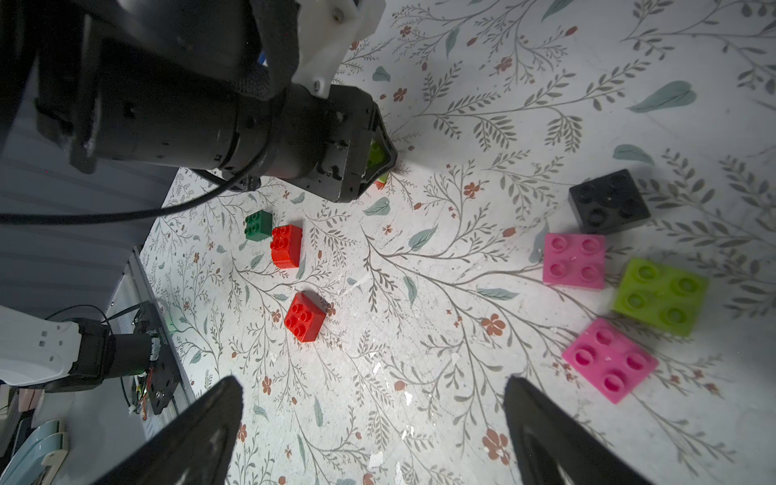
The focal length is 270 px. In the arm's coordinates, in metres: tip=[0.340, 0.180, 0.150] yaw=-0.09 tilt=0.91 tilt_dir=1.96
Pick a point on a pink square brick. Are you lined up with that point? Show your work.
Pink square brick: pixel (604, 356)
Going straight down, the gripper lands at: (471, 360)
Gap right in the picture ~ 0.080 m
Gap up in the picture ~ 0.007 m
Picture right, in the arm's axes = (cos(yaw), sin(yaw)) = (cos(-0.09), sin(-0.09)) = (0.996, -0.090)
Picture up, in the arm's axes = (-sin(yaw), cos(yaw)) = (0.090, 0.996)
Move = gap right * picture right + gap up * picture up = 0.080 * (0.996, -0.090) + 0.007 * (0.090, 0.996) = (0.080, 0.000) m
Goal = tip + move = (0.340, 0.180) + (0.080, 0.000) = (0.420, 0.180) m
Length of the move = sqrt(0.080**2 + 0.000**2) = 0.080 m
Lined up (within 0.02 m)? 0.080 >= 0.02, so no
